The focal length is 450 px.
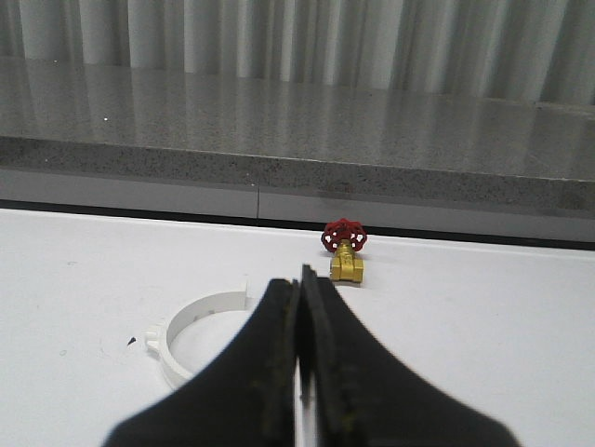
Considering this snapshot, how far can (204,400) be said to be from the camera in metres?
0.065

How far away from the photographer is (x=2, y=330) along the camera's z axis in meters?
0.385

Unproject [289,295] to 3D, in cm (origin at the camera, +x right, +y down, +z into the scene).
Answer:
(-0.2, 2.3, 11.3)

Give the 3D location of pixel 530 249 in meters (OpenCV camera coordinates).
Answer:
(0.292, 0.058, 0.579)

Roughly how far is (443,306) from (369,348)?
0.404m

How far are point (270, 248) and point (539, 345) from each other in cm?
29.3

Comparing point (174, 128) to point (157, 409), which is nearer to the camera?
point (157, 409)

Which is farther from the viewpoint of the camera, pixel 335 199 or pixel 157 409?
pixel 335 199

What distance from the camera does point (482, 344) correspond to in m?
0.409

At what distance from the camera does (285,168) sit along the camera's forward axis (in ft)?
1.865

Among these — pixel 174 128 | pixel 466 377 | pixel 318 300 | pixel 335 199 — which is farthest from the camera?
pixel 174 128

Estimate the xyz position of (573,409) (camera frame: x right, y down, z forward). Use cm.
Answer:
(20.6, 15.4, 34.3)

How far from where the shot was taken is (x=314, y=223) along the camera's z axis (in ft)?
1.987

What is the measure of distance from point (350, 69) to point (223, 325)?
0.773 metres

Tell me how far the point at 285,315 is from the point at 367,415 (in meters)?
0.041

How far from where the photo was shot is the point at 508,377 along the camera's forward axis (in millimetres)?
372

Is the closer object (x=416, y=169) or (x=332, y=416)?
(x=332, y=416)

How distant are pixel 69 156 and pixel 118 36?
622 millimetres

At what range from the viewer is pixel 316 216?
1.980 ft

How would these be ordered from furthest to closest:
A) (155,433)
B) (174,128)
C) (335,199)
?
(174,128), (335,199), (155,433)

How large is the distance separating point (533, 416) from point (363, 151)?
0.358 meters

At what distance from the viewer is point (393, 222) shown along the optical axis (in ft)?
1.980

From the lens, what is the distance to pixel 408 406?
0.212ft
